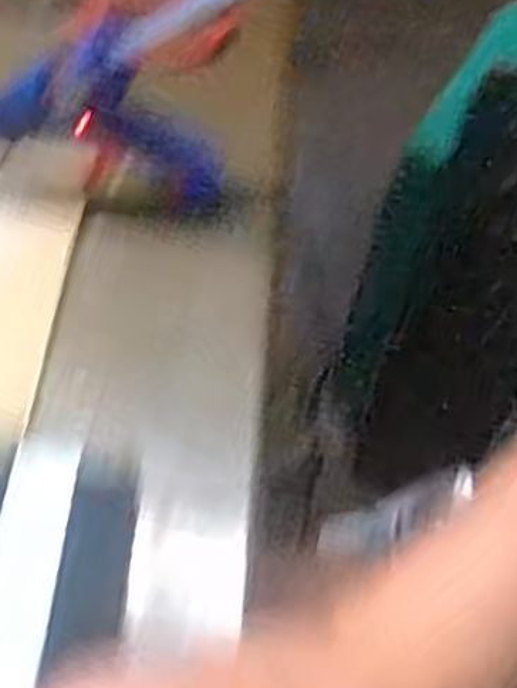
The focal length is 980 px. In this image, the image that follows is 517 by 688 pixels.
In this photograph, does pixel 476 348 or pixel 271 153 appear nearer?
pixel 271 153

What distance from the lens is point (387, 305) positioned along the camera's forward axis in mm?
943

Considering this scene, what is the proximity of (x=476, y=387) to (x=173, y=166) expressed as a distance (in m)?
0.551

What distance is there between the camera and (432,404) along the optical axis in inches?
38.55

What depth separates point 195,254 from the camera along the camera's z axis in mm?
495

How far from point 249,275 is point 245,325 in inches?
1.02

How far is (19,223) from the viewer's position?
0.490 meters

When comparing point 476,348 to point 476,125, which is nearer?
point 476,125

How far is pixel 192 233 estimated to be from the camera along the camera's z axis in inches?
19.57

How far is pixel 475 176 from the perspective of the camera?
2.743 feet

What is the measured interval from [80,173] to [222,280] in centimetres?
9.0

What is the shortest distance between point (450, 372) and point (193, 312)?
0.507 metres

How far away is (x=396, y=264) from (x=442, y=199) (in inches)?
3.37

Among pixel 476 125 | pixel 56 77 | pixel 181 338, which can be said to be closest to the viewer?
pixel 56 77

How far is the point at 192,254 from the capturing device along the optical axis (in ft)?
1.622

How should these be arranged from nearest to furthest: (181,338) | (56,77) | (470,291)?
(56,77)
(181,338)
(470,291)

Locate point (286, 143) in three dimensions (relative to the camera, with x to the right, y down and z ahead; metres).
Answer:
(0.014, -0.101, 0.490)

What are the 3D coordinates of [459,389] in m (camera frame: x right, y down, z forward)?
(0.184, 0.037, 0.968)

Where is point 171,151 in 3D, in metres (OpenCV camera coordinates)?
(-0.043, -0.095, 0.476)

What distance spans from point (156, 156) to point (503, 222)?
1.502ft

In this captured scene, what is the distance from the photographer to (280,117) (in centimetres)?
48.2

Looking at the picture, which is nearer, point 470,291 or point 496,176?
point 496,176

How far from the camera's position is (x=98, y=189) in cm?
48.3
